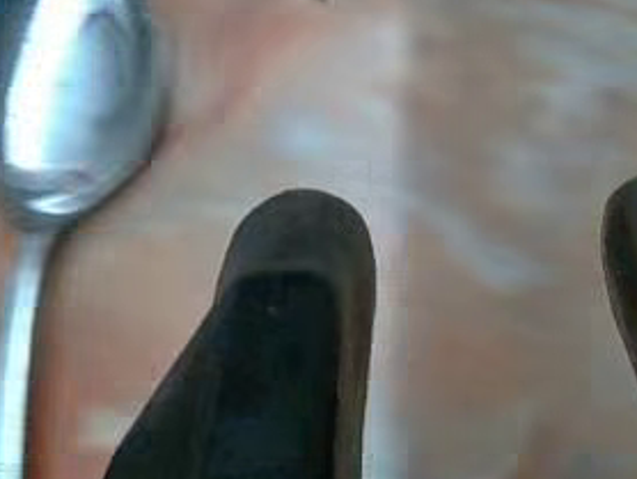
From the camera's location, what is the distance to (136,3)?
182mm

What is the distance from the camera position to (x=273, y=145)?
0.188 meters

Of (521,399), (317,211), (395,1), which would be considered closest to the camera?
(317,211)

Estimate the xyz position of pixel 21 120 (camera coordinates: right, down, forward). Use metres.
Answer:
(-0.054, -0.022, 0.170)

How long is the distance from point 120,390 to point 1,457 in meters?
0.022

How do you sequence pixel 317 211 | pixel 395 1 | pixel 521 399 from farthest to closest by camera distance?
pixel 395 1, pixel 521 399, pixel 317 211

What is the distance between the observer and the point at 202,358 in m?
0.069

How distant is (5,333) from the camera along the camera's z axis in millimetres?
161

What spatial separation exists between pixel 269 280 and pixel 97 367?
0.103 m

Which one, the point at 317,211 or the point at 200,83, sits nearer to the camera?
the point at 317,211

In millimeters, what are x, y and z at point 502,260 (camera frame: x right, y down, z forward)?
(35, 4, 174)

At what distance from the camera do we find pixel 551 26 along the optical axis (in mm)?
201

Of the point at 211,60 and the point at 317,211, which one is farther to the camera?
the point at 211,60

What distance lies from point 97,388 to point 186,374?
10.3 centimetres

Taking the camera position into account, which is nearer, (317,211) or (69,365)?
(317,211)

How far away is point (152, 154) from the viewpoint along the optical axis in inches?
7.37

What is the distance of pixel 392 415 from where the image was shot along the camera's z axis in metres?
0.160

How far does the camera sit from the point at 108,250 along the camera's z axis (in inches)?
7.01

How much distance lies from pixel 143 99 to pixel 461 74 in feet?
0.220

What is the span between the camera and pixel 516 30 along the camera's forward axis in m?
0.200

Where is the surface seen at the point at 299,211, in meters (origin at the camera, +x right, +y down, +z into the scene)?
(-0.002, -0.003, 0.085)

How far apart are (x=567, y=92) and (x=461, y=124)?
0.025 meters

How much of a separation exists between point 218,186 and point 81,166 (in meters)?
0.028
